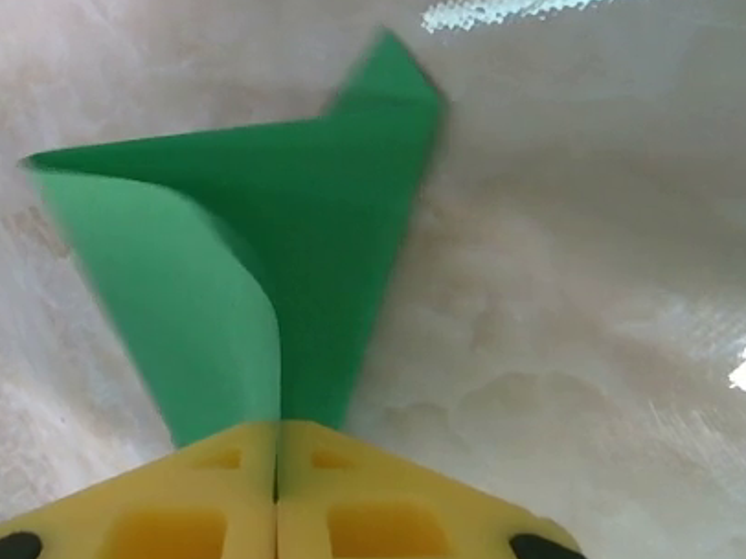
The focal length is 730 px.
Robot, how far forward along the approach axis is the green paper at x=236, y=249 from your fingertips? Round it. -> 0.03 m in the pointing direction.
